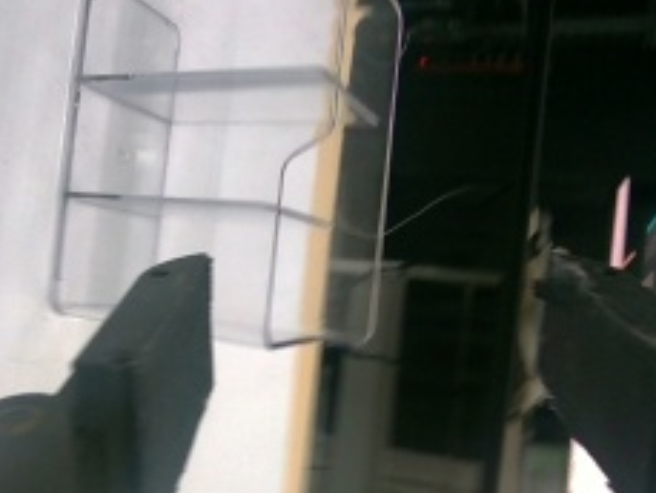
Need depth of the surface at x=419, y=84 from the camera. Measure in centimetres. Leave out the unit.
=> 220.8
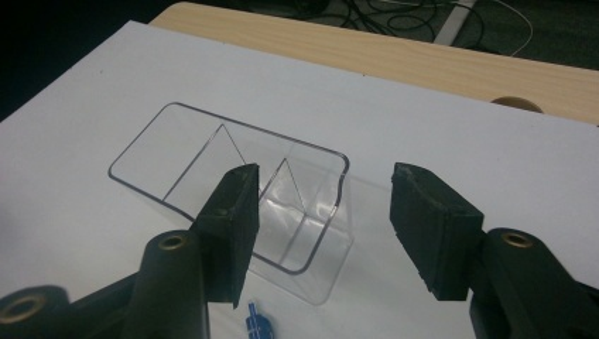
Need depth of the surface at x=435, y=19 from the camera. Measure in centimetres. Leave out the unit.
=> 133.9
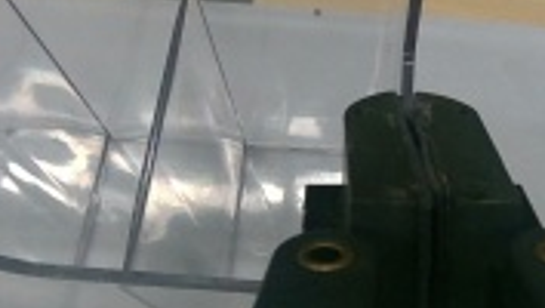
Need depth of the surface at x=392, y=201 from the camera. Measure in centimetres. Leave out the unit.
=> 7.9
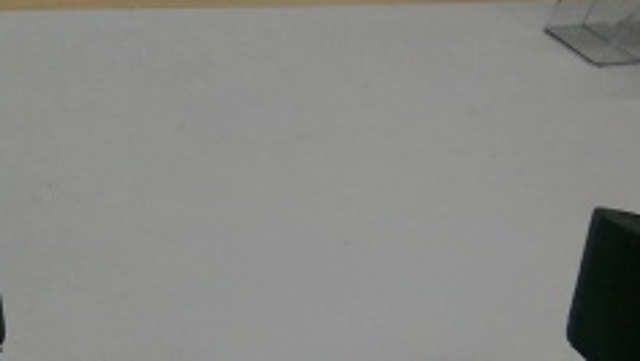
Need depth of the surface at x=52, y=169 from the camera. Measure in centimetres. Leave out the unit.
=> 25.0
